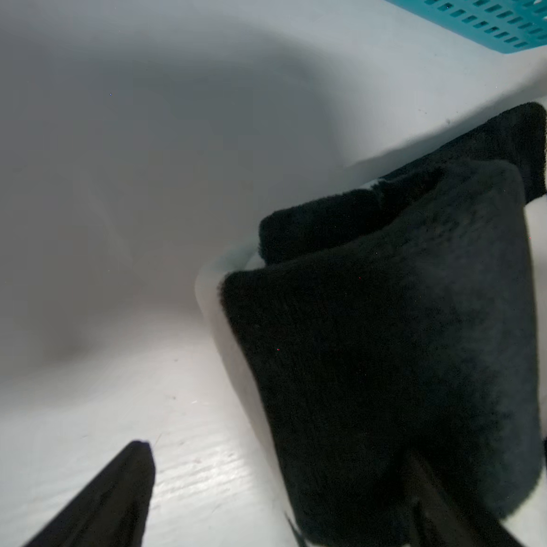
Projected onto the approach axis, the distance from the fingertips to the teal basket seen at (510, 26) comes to 17 centimeters.
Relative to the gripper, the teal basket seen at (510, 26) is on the right.
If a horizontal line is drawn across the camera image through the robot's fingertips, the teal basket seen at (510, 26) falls above it.
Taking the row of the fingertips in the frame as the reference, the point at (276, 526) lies below it.
